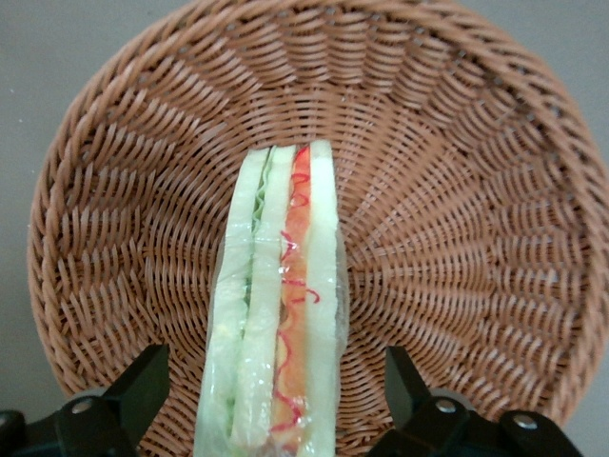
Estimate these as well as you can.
Give me the depth of pixel <35, 290>.
a: 18.9 centimeters b: 11.2 centimeters c: 31.7 centimeters d: 53.3 centimeters
-> a
Give me the depth of pixel <509, 55>.
a: 10.9 centimeters b: 16.0 centimeters c: 23.5 centimeters
-> b
Give me the depth of pixel <452, 423>.
a: 18.4 centimeters b: 9.7 centimeters
-> b
Give me the depth of pixel <284, 161>.
a: 8.5 centimeters b: 18.2 centimeters c: 39.3 centimeters
-> b
Give me the depth of pixel <501, 443>.
a: 9.5 centimeters b: 17.3 centimeters
-> a
Give me the depth of pixel <536, 204>.
a: 10.2 centimeters b: 19.0 centimeters
-> b
How far back from the lens is pixel <88, 378>?
a: 20.3 centimeters b: 42.7 centimeters
-> a
